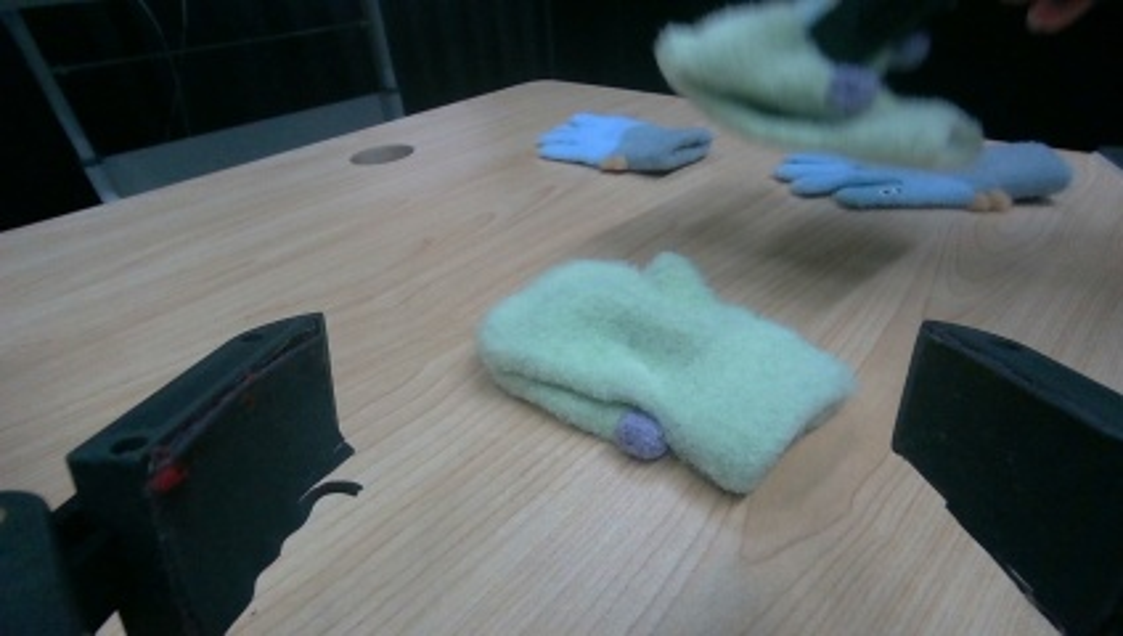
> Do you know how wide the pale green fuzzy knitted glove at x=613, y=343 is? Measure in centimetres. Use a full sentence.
To grasp the pale green fuzzy knitted glove at x=613, y=343, the gripper must open about 10.1 centimetres.
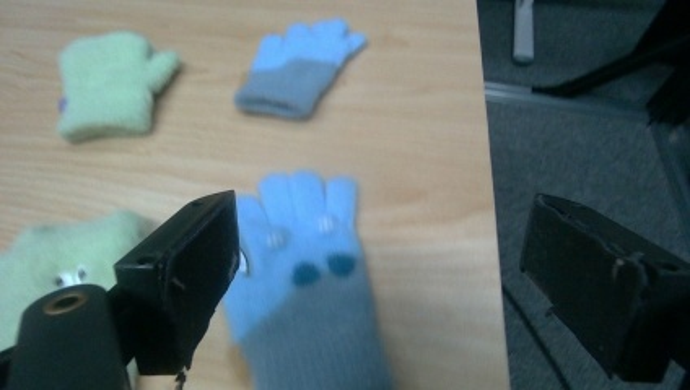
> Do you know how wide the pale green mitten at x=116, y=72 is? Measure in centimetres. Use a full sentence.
To grasp the pale green mitten at x=116, y=72, the gripper must open about 6.9 centimetres.
